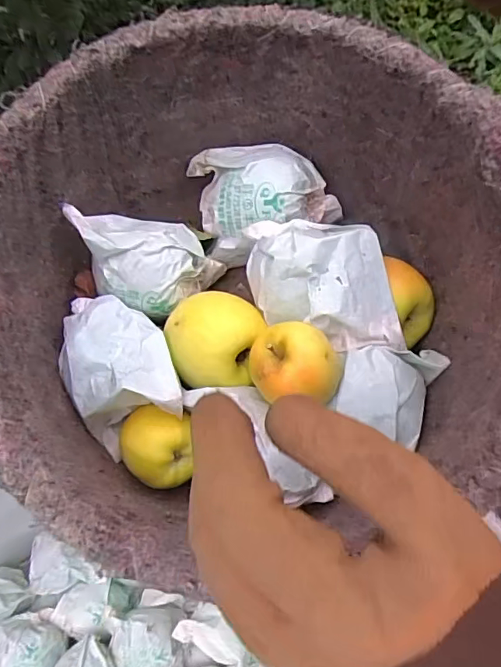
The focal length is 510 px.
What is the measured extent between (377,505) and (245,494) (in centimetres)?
4.4

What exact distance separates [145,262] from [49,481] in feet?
0.68

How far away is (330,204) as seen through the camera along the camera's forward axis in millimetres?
473

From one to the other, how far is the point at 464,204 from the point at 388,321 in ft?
0.33

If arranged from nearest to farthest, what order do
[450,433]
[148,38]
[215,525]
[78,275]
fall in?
[215,525] → [450,433] → [148,38] → [78,275]

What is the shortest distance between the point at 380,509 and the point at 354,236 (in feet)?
0.90

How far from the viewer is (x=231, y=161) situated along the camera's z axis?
466 millimetres

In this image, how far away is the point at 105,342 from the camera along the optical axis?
1.284 ft

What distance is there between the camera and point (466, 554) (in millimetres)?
162

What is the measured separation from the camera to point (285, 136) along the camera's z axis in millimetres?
474

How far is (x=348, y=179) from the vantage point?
478 mm

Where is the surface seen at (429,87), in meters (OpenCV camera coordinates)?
(0.124, -0.171, 0.354)

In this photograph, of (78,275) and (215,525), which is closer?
(215,525)

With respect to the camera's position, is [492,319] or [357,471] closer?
[357,471]

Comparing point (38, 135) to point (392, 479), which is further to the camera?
point (38, 135)

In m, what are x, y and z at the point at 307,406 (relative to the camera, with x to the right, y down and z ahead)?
(0.020, 0.026, 0.178)

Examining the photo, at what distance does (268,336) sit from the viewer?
1.212 ft

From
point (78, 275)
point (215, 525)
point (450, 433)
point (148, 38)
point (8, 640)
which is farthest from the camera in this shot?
point (8, 640)

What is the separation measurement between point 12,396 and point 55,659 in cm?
59.9

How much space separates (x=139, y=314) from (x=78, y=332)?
0.162 ft

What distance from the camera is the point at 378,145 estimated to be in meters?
0.43

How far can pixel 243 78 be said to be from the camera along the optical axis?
16.78 inches

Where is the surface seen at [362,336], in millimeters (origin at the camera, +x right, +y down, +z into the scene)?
(86, 3, 394)
